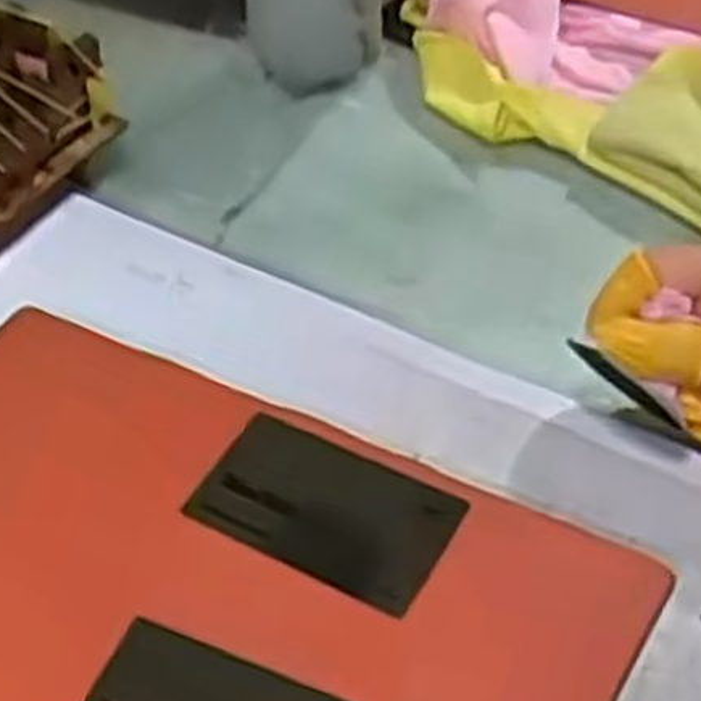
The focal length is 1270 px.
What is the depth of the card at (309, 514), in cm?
42.7
